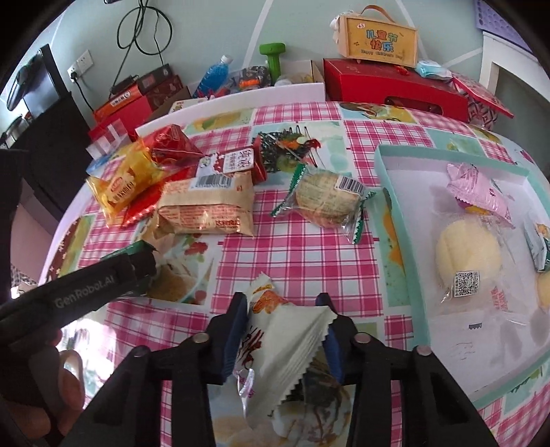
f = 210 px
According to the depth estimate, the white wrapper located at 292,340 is 8.6cm from the camera.
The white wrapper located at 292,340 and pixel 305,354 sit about 0.9cm from each other.
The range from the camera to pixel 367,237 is 16.0cm.
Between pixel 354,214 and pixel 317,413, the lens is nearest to pixel 317,413.
